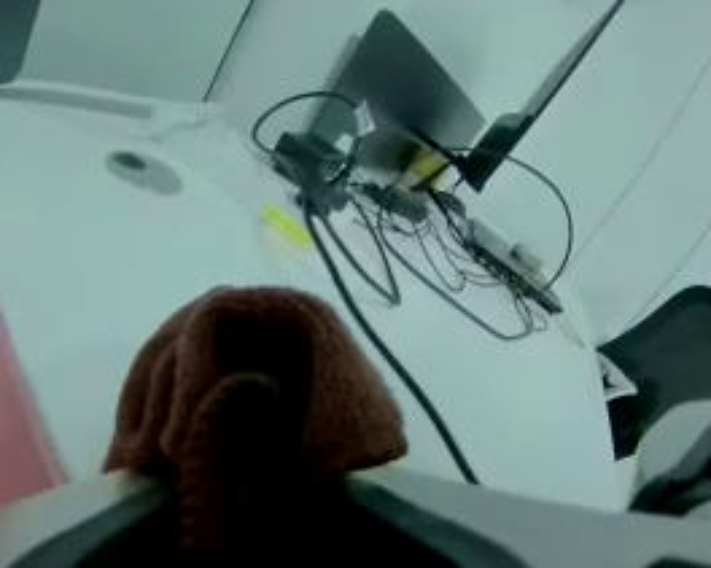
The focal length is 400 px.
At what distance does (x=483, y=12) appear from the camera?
896 mm

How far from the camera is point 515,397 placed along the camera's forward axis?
40.0 cm

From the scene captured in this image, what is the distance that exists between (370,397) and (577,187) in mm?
1616

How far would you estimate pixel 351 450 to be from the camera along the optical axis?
8.6 cm

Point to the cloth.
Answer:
[251, 370]

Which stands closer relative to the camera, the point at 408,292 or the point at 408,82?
the point at 408,292

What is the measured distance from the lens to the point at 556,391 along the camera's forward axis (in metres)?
0.48

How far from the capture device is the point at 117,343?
162 millimetres

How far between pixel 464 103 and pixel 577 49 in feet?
1.35

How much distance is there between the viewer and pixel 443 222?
0.83m

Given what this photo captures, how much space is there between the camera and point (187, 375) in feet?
0.28

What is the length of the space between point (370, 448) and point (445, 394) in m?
0.25

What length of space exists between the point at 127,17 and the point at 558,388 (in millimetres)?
796

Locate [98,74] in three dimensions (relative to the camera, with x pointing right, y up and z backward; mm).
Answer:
(-390, 336, -507)

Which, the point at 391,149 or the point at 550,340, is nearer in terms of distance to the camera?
the point at 550,340

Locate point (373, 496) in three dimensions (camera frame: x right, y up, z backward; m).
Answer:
(0.005, -0.044, -0.081)

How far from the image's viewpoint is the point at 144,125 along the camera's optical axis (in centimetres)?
35.5

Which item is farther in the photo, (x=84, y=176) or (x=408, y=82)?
(x=408, y=82)
